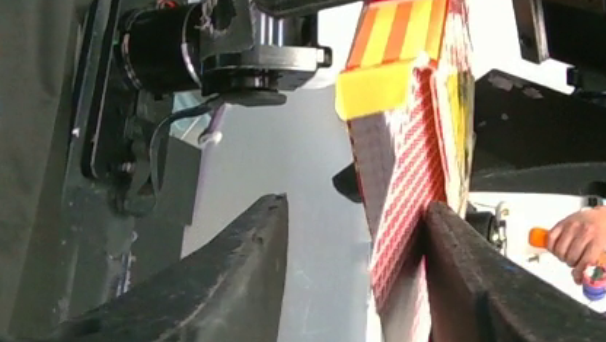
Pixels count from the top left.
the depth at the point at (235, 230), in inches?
Roughly 4.7 inches.

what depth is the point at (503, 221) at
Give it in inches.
Roughly 42.8 inches.

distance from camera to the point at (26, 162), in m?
It's roughly 0.387 meters from the lens.

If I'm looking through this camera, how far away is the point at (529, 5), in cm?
19.9 centimeters or so.

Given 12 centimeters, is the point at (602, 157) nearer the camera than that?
nope

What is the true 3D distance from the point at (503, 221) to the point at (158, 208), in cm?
That's roughly 76.0 centimeters.

